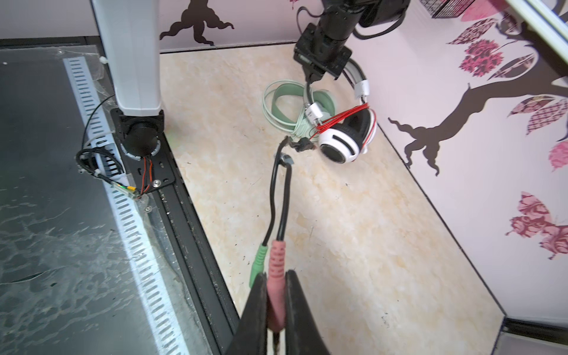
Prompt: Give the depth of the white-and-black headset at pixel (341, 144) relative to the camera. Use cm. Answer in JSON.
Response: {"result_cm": 43.5}

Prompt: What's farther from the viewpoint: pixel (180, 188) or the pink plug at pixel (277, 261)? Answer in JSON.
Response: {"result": "pixel (180, 188)"}

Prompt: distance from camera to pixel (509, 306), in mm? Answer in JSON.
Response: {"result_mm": 656}

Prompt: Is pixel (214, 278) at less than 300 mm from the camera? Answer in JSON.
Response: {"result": false}

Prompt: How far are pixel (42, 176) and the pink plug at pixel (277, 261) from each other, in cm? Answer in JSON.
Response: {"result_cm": 50.5}

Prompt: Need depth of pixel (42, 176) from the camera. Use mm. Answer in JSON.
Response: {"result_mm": 360}

